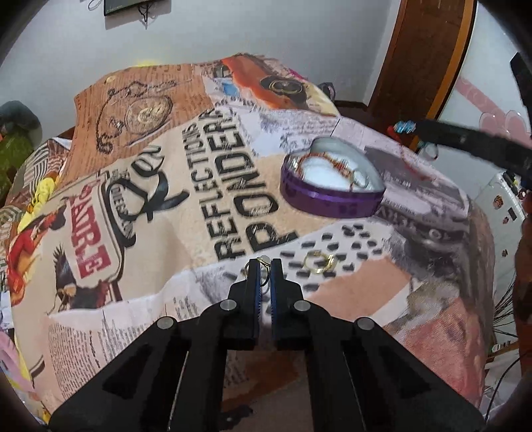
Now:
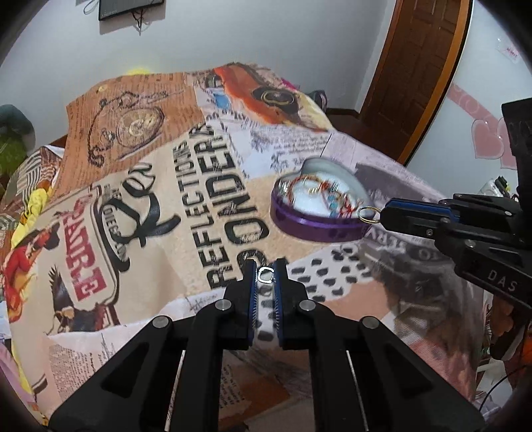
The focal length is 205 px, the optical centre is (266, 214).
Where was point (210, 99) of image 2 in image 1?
[219, 88]
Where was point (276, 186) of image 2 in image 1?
[286, 162]
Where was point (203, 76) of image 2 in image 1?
[211, 67]
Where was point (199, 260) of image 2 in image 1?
[207, 231]
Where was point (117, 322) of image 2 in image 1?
[119, 298]
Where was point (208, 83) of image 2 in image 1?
[216, 73]
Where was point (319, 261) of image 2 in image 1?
[330, 236]
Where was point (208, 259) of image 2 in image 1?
[217, 231]
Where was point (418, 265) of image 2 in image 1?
[429, 244]
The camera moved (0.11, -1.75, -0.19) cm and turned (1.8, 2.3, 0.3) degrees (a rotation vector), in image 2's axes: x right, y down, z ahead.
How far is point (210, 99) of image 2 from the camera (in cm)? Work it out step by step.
In image 1: (219, 88)
Lens distortion: too large to triangulate
Estimated depth ≈ 44.5 cm
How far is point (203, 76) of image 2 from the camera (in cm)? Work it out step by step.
In image 1: (211, 67)
Lens distortion: too large to triangulate
Estimated depth ≈ 58.8 cm
